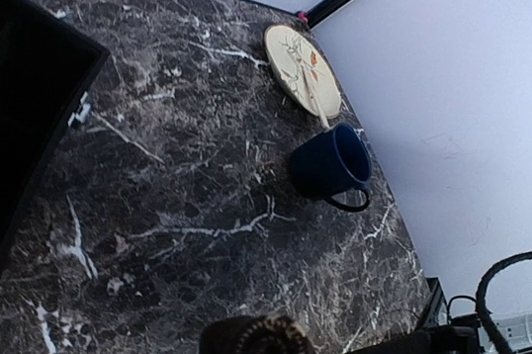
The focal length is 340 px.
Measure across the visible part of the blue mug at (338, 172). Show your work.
Physical size ≈ 11.3 cm
Endpoints: (300, 194), (369, 156)
Size in pixels = √((369 - 300)² + (194 - 156)²) = 79 px
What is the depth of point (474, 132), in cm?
62.7
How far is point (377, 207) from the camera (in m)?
0.624
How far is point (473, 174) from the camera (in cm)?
64.0
